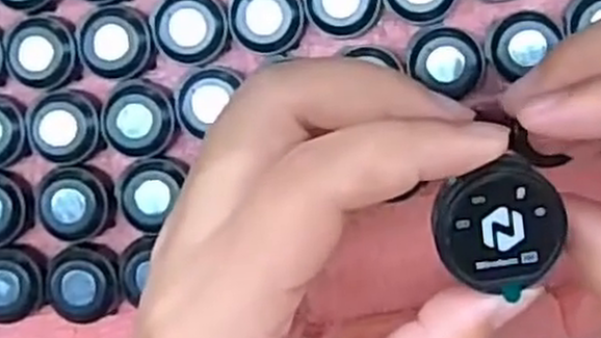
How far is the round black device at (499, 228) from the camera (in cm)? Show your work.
Edge pixels: (510, 154), (510, 302)
True span ≈ 3.3 cm
Span in pixels = 302 − 154 = 148 px
Focal length ≈ 810 px
Distance from the camera = focal length × true span ÷ span in pixels = 810 × 3.3 ÷ 148 = 18.1 cm
